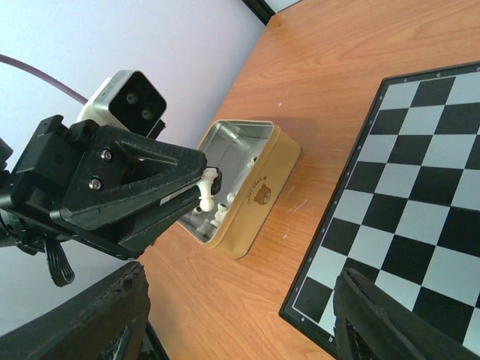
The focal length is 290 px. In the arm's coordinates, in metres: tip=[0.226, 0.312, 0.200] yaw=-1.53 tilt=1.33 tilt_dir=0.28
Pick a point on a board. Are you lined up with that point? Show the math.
Board: pixel (400, 221)
Where the gripper would land, going straight down: below the image
Error right in the image ≈ 0.014 m
Error up in the image ≈ 0.099 m
Image right, in the arm's axes = (cos(yaw), sin(yaw)) = (cos(-1.53), sin(-1.53)) = (0.041, -0.999)
Image up, in the arm's axes = (-sin(yaw), cos(yaw)) = (0.999, 0.041)
Move = error right × image right + error up × image up = 0.014 × (0.041, -0.999) + 0.099 × (0.999, 0.041) = (0.099, -0.010) m
Target = tip + move = (0.226, 0.312) + (0.099, -0.010) = (0.325, 0.302) m
Length of the move = √(0.099² + (-0.010)²) = 0.100 m
Lined up (within 0.02 m)? 0.100 ≥ 0.02, so no
